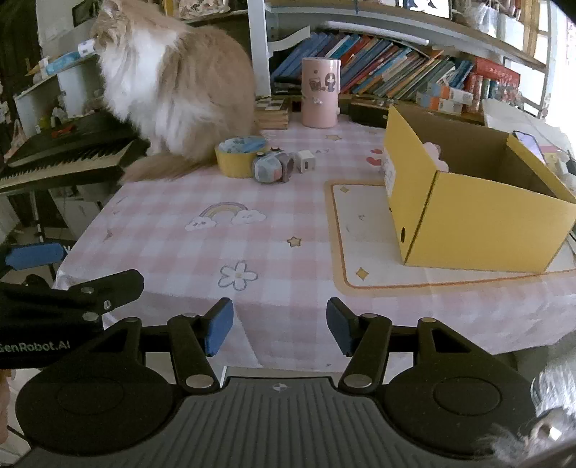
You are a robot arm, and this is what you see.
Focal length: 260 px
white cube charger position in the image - 305,161
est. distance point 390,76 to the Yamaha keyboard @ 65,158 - 984mm.
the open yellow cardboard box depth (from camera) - 195mm.
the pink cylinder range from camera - 511mm.
